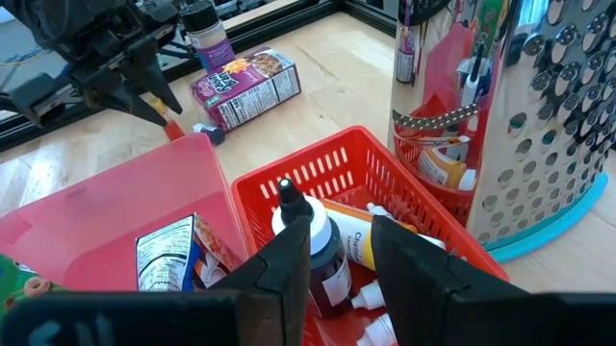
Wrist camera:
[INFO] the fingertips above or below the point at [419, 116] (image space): below
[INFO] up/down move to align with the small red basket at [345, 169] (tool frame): down by 1.2 inches
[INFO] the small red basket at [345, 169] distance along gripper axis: 5.7 inches
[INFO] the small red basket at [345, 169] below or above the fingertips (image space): above
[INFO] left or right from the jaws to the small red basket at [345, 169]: right
